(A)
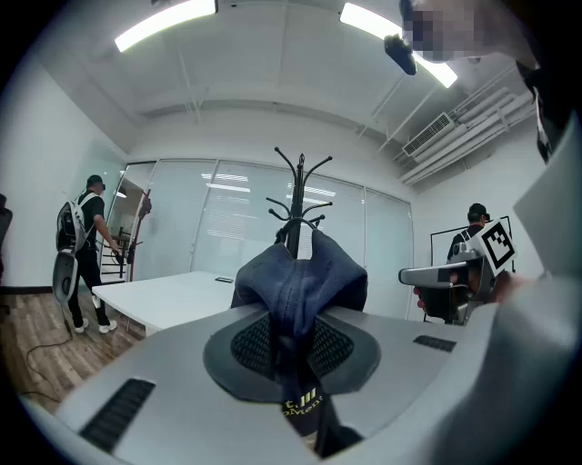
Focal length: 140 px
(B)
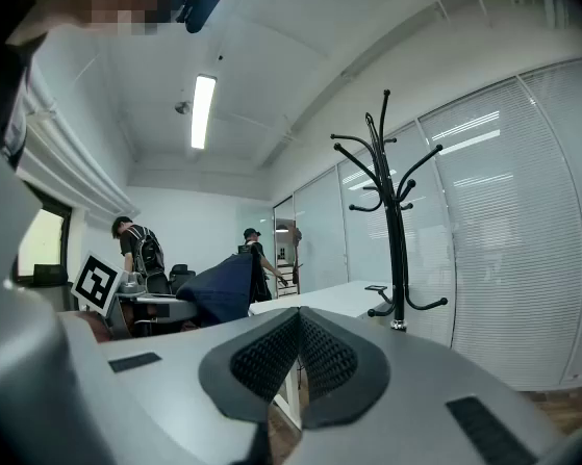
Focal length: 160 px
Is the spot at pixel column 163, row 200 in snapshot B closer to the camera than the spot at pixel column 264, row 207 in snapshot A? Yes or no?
No

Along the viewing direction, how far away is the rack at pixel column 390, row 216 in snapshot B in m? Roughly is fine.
Around 0.4 metres

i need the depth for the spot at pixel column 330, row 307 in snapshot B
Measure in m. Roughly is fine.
Around 0.9 metres

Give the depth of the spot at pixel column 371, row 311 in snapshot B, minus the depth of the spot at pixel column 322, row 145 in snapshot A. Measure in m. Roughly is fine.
-1.6 metres

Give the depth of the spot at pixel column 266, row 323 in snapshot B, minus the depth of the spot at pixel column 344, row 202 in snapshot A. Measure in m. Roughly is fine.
-1.7 metres

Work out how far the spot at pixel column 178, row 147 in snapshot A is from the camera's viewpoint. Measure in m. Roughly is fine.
Around 1.7 metres

